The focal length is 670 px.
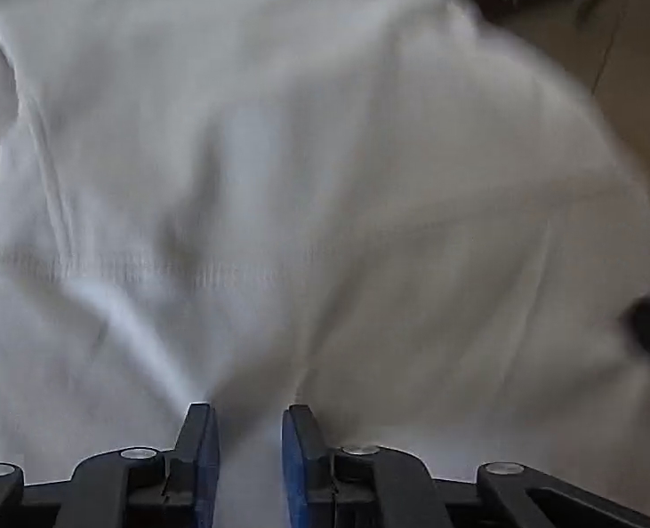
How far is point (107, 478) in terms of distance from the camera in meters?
0.089

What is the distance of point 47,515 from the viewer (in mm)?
82

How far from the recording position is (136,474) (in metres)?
0.094

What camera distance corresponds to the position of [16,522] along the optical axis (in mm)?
79

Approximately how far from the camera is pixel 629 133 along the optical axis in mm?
1028

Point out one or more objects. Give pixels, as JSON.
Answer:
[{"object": "garment", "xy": [252, 178]}]

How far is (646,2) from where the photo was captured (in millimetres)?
1454

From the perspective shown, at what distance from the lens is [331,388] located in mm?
176

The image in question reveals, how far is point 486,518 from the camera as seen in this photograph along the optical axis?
0.088m
